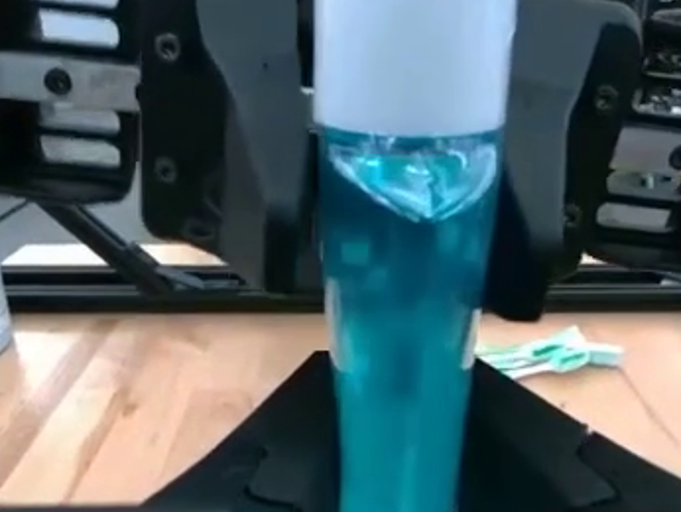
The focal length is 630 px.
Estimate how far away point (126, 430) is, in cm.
43.1
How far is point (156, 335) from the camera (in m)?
0.556
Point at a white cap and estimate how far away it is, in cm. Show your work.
Pixel: (414, 6)
Edge pixels: (315, 33), (512, 33)
Size in the image = 512 - 315 = 197 px
True size ≈ 2.2 cm
Depth = focal length · true size / size in the image = 630 · 2.2 / 197 = 7.0 cm
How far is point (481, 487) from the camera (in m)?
0.083
